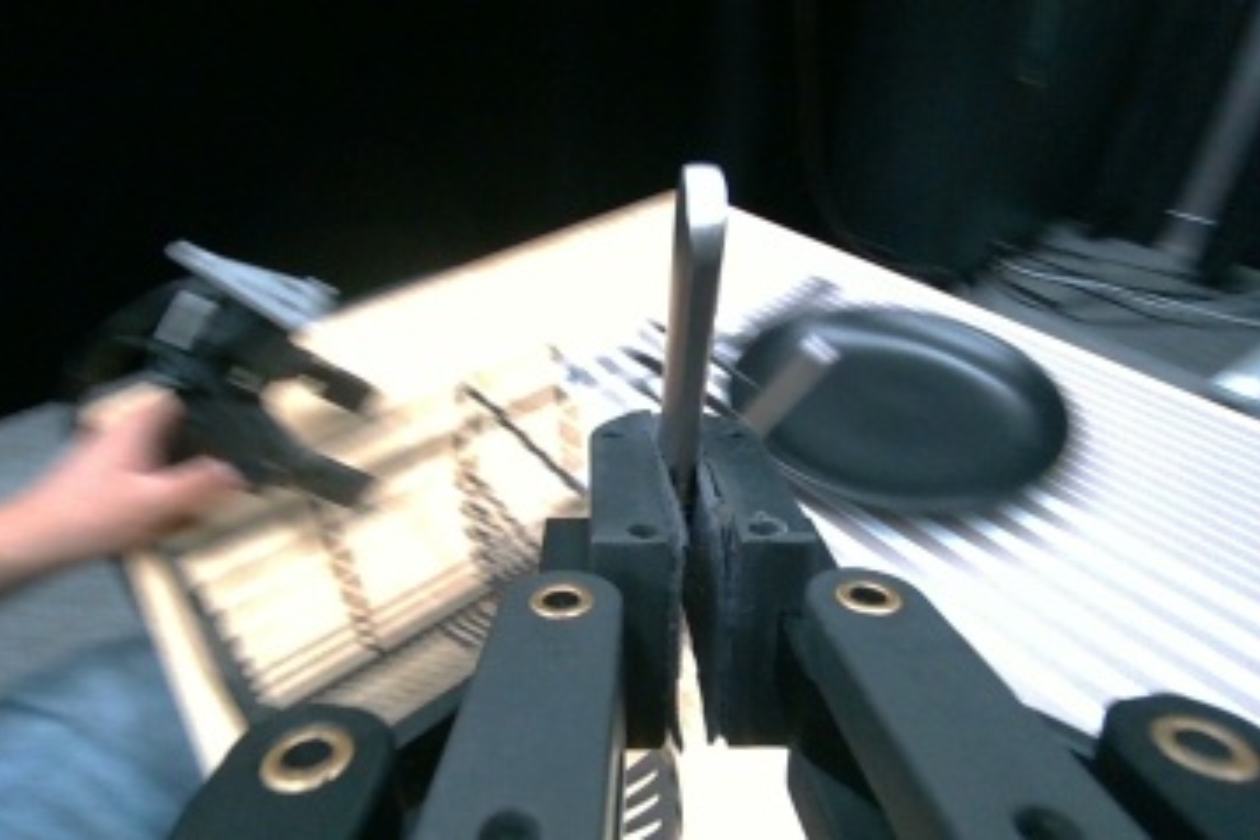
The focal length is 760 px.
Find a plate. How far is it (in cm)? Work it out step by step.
Location: (929, 428)
Edges: (731, 396), (1066, 424)
Apparent span = √((1066 − 731)² + (424 − 396)²) = 336 px
Actual span ≈ 20.0 cm
Depth = focal length × actual span / apparent span = 760 × 20.0 / 336 = 45.2 cm
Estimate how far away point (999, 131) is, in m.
1.627
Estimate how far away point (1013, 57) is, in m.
1.517
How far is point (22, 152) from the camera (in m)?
1.099
